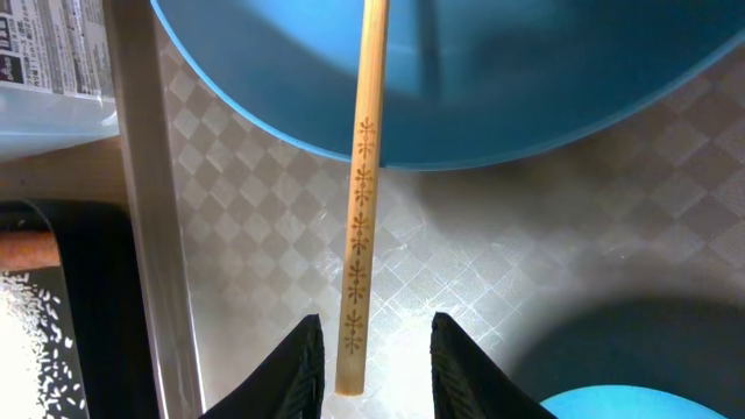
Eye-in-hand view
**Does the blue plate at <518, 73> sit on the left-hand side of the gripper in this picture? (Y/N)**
N.

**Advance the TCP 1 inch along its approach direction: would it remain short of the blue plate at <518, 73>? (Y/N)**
Y.

